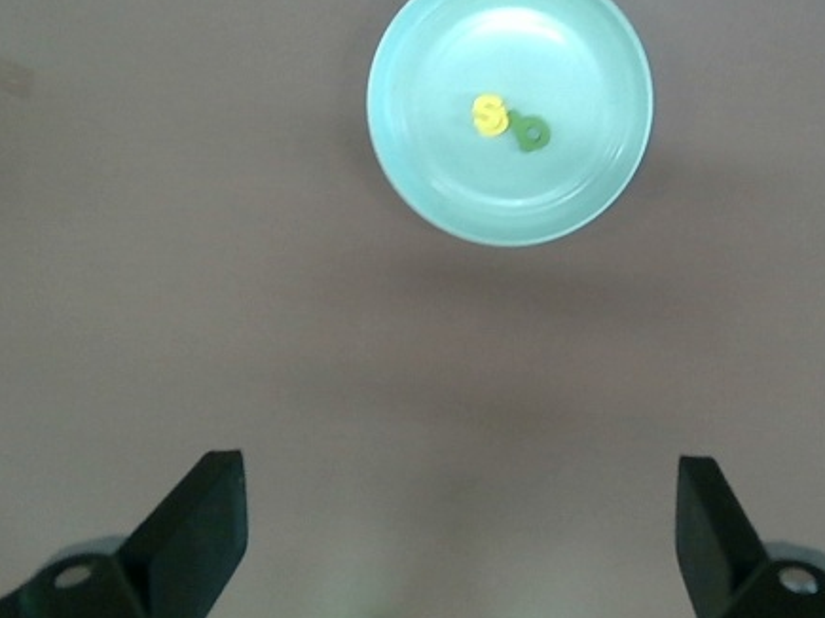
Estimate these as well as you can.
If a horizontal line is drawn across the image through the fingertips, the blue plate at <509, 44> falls above it.
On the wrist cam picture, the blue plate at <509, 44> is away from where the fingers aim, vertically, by 13.3 cm up.
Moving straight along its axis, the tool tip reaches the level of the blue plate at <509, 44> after 37.5 cm.
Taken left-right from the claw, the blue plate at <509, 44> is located 0.9 cm right.
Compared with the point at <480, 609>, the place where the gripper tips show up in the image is higher.
